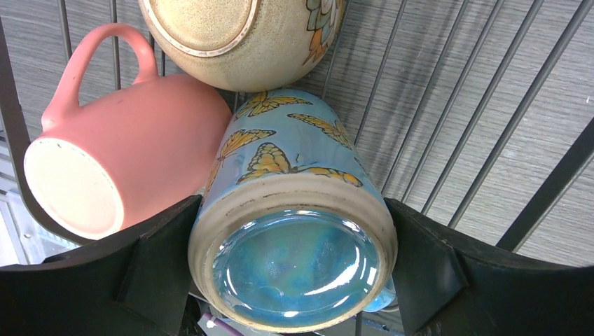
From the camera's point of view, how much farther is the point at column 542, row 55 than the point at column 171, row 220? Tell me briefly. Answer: It's 0.065 m farther away.
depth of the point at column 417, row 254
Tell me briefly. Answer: Depth: 0.103 m.
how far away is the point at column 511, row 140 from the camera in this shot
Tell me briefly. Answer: Close to 0.199 m.
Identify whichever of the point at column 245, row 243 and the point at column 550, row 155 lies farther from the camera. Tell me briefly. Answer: Probably the point at column 550, row 155.
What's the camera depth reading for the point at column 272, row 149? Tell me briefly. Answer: I'd estimate 0.115 m.
